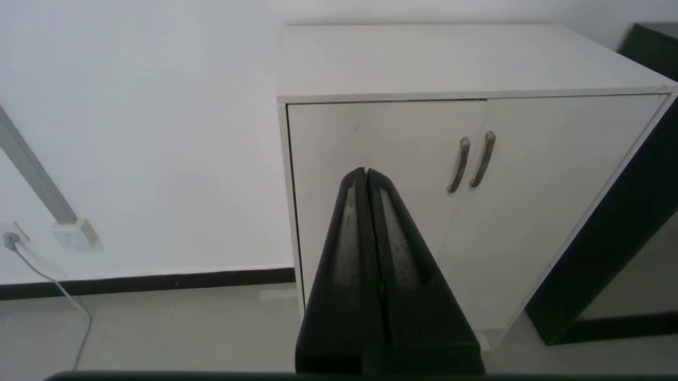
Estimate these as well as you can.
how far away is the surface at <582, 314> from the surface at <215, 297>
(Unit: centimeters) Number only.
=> 89.1
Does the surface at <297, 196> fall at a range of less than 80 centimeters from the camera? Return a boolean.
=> True
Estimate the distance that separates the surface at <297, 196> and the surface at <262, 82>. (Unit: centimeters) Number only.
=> 27.0
